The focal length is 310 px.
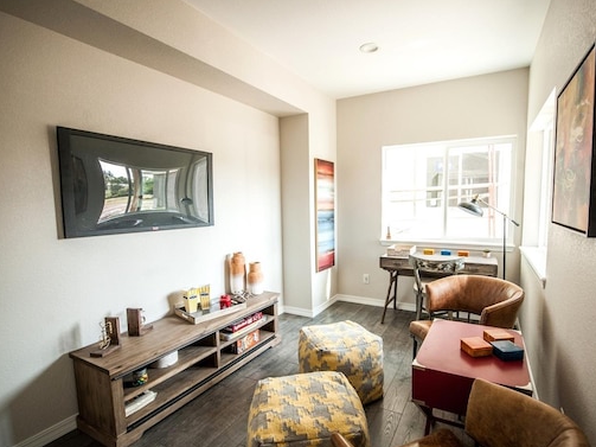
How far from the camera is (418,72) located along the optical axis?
327 centimetres

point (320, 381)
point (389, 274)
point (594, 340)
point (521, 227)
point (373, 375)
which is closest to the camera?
point (594, 340)

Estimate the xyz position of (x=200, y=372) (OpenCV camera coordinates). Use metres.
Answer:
(-0.73, 1.15, 2.43)

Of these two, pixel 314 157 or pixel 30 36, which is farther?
pixel 314 157

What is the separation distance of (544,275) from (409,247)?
1806 millimetres

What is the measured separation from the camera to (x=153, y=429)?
201 centimetres

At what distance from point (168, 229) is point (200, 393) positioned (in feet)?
4.19

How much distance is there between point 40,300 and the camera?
1949 millimetres

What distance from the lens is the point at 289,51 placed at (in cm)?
288

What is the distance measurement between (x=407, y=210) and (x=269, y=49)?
8.09ft

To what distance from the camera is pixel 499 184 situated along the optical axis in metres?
3.34

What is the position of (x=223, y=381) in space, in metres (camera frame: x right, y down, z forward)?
(-0.58, 1.27, 2.52)

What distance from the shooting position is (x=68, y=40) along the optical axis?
2060 millimetres

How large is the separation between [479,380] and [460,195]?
2.94m

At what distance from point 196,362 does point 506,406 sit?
2.05 m

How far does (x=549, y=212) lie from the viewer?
1921 millimetres

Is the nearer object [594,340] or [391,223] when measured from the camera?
[594,340]

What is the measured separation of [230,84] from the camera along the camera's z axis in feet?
9.17

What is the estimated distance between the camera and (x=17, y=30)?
1880 mm

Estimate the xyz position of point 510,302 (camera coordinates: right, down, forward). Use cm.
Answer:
(145, 54, 196)

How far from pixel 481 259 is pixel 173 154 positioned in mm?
3166

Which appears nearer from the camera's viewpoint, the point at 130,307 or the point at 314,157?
the point at 130,307

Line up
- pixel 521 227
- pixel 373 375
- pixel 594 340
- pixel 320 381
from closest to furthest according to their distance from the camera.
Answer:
pixel 594 340 → pixel 320 381 → pixel 373 375 → pixel 521 227
